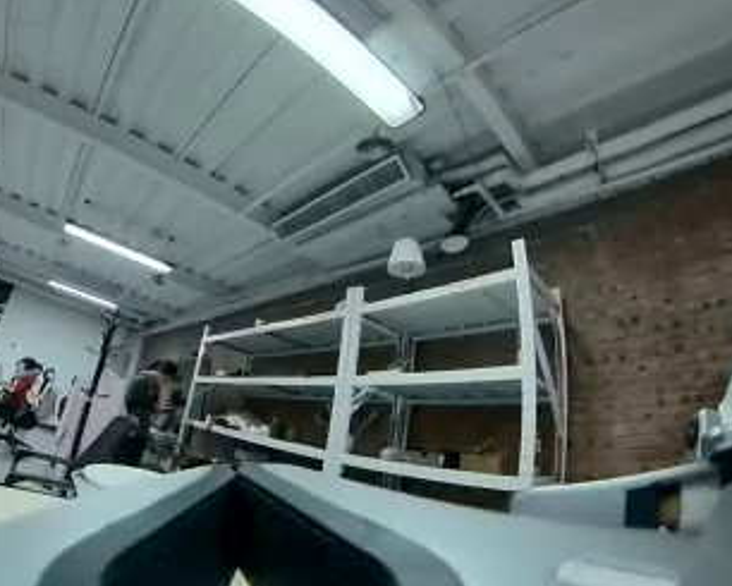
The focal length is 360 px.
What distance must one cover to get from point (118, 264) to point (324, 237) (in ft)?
10.294

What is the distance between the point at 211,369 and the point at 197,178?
91.85 inches

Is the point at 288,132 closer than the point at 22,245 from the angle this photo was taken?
Yes

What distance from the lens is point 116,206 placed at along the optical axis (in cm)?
304.2

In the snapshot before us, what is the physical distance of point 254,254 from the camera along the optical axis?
3.893 metres

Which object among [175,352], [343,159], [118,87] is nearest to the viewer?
[118,87]

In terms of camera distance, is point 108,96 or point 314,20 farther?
point 108,96

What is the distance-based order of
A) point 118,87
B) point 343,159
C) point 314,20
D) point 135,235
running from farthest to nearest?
point 135,235
point 343,159
point 118,87
point 314,20

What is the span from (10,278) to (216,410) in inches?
131.50

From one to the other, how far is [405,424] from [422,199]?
147.1 centimetres

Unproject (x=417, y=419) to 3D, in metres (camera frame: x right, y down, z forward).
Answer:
(0.367, 0.834, 2.458)

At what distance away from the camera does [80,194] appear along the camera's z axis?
9.260 ft

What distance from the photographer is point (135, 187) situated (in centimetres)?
279.1

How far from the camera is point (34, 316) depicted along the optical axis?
336.1 centimetres

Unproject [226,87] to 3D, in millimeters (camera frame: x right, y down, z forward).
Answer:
(-783, -1303, 1957)

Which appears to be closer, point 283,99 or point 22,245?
point 283,99

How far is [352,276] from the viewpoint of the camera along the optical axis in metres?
3.418

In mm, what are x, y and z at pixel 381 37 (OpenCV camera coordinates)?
(164, -1307, 1721)

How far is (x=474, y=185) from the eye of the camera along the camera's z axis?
229.5 cm

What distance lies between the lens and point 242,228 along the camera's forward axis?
3443 mm

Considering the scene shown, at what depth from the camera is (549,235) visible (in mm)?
2396

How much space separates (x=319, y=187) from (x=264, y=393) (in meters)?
1.966

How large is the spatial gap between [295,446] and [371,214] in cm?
166.1
